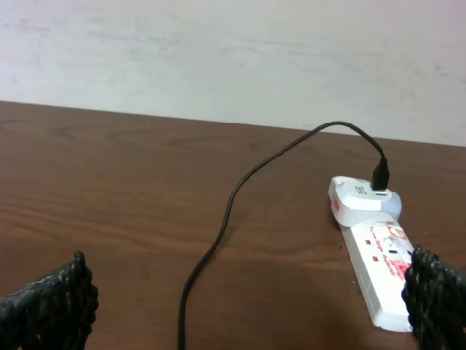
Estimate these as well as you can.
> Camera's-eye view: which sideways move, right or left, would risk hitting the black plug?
right
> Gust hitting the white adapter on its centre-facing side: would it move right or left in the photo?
right
